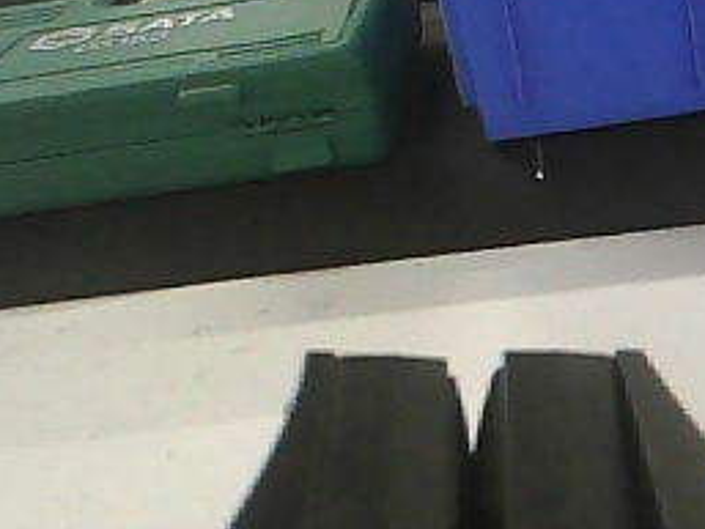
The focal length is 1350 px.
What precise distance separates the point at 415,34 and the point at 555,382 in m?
0.835

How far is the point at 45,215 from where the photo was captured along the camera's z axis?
0.833 m

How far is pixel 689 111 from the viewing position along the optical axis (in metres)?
0.739

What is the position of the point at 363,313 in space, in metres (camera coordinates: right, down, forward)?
(0.006, 0.025, 0.706)

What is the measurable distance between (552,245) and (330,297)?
12.2 cm

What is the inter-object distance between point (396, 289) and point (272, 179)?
123mm

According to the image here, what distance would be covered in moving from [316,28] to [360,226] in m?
0.126

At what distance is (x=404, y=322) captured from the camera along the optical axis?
2.254 ft

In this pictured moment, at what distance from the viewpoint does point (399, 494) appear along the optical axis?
9.9 cm

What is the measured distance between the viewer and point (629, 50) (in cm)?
72.9

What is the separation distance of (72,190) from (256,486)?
728mm

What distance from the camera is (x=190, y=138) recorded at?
791mm

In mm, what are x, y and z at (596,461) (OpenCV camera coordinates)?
(18, 15, 103)

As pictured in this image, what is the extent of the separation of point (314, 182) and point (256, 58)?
0.079m

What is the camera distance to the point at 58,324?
0.778 m

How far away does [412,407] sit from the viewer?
110mm

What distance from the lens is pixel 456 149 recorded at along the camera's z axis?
788mm

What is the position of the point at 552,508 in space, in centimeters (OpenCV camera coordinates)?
(1.4, 1.7, 9.8)
